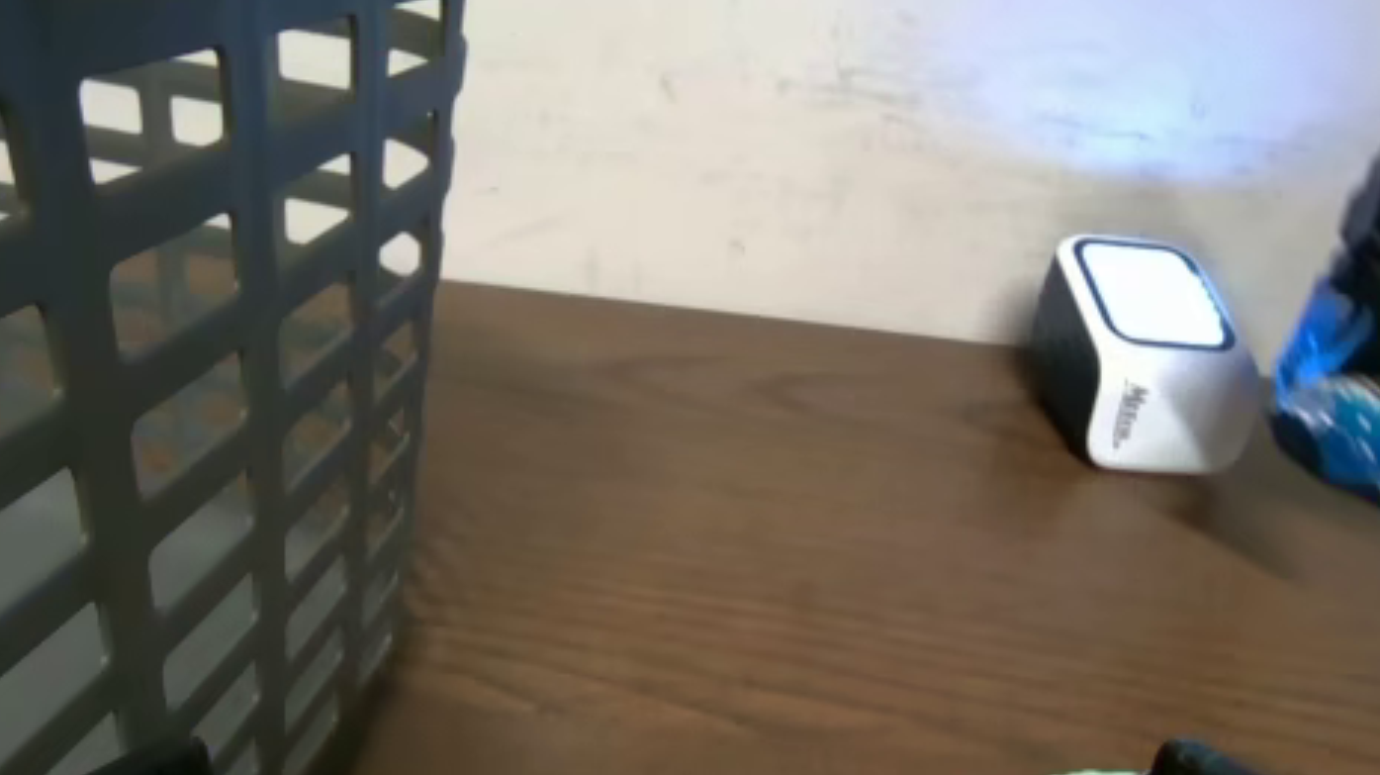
- Which side should I shove the white barcode scanner from, left or right, so it slides out of the frame across the closer side edge?
- Left
- Would cropping away the left half of this picture keep the white barcode scanner in view?
- Yes
